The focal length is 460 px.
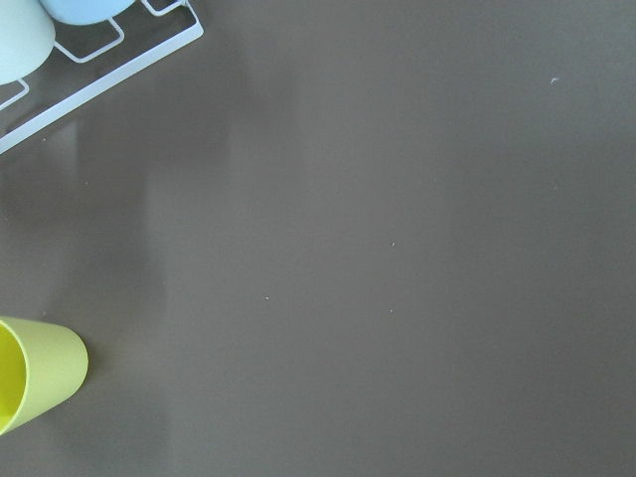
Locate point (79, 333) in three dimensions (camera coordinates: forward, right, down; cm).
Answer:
(34.3, -17.8, 6.8)

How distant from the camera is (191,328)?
339 mm

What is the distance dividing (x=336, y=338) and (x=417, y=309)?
6.2cm

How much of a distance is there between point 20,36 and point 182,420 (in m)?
0.268

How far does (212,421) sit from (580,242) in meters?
0.293

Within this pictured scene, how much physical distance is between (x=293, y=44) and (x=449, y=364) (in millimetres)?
271

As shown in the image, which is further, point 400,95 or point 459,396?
point 400,95

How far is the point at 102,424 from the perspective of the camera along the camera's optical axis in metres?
0.332

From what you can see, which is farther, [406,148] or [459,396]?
[406,148]

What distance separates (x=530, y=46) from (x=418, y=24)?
0.087 metres

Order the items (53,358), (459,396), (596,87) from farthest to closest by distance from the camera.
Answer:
(596,87), (459,396), (53,358)

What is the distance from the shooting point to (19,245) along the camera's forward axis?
0.355 m

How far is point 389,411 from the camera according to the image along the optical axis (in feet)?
1.057

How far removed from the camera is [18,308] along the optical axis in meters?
0.348

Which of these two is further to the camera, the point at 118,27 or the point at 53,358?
the point at 118,27

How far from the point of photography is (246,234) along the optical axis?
13.66 inches

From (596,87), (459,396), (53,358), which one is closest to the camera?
(53,358)

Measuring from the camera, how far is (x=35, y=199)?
360 mm

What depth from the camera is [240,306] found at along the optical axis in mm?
339

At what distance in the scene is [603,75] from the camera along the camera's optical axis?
351 mm

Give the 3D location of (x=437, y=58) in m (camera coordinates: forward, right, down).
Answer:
(0.360, 0.093, -0.143)

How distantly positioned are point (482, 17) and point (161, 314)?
1.106 ft

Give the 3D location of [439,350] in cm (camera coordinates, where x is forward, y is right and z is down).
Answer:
(32.7, 8.6, 7.7)
